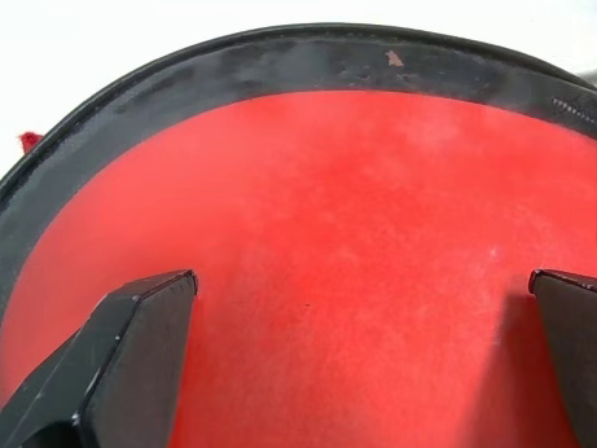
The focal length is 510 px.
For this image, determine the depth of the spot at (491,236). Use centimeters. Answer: About 11.6 cm.
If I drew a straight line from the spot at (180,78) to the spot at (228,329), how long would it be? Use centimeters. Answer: Roughly 7.9 cm.
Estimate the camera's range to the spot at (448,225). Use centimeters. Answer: Estimated at 11.8 cm.
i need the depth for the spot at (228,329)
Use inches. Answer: Close to 4.1 in.
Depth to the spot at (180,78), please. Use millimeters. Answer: I'd say 148 mm.
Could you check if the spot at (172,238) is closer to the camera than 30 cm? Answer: Yes
